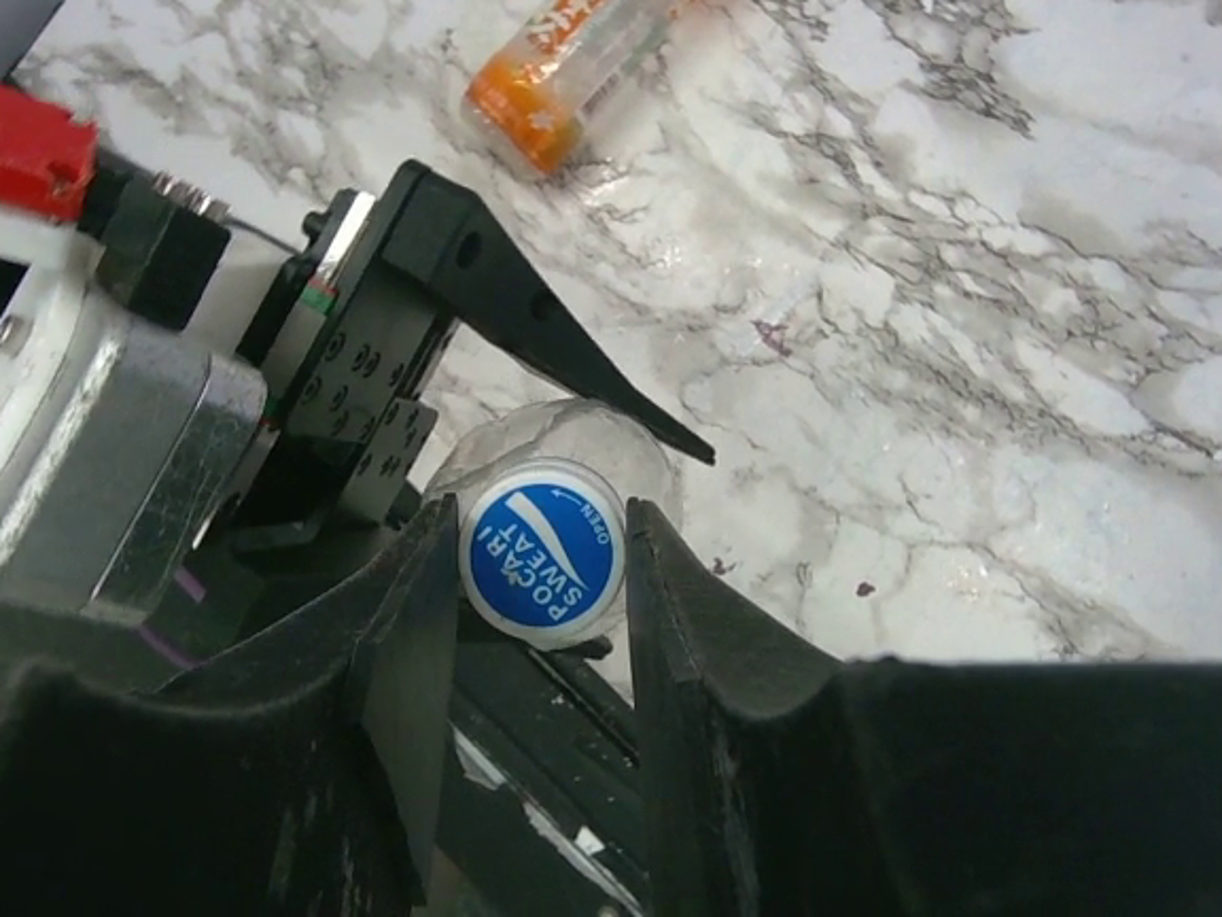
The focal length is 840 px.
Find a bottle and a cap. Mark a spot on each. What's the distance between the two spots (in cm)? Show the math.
Bottle: at (535, 98), depth: about 43.7 cm
Cap: at (544, 533), depth: about 14.3 cm
Gap across the image: about 18.7 cm
Depth gap = 43.7 - 14.3 = 29.4 cm
Distance = sqrt(gap across the image^2 + depth gap^2) = sqrt(18.7^2 + 29.4^2) = 34.8 cm
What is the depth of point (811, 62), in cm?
46.5
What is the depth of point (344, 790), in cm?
6.8
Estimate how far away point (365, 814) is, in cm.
7.4
